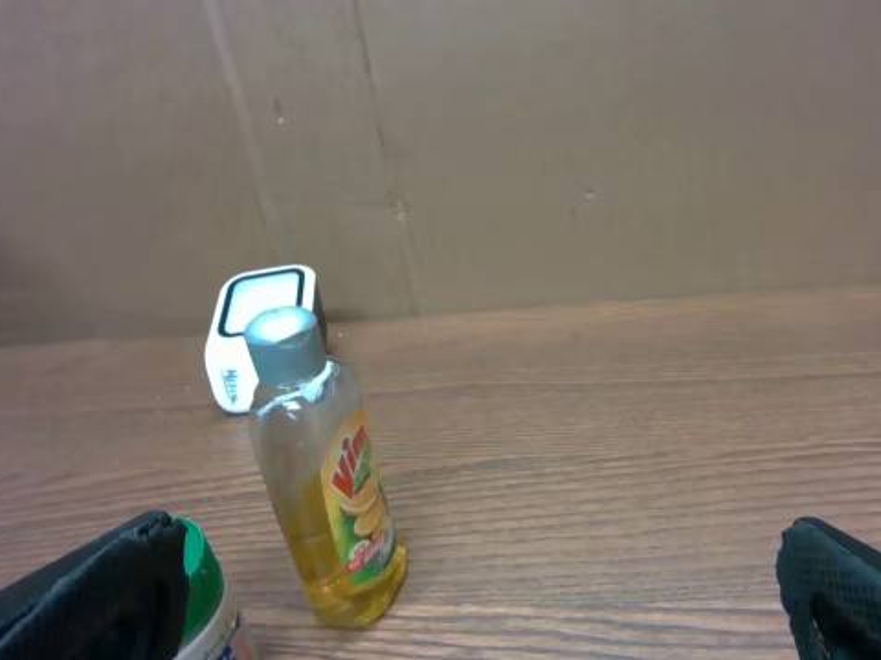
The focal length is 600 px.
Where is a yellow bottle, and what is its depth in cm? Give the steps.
Position in the image: (307, 420)
Edges: (267, 482), (373, 453)
Size in the image = √((373 - 267)² + (482 - 453)²) = 110 px
True size ≈ 4.9 cm
Depth = focal length × true size / size in the image = 600 × 4.9 / 110 = 26.7 cm
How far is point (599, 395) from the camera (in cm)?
46.8
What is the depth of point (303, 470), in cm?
26.5
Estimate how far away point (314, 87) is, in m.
0.564
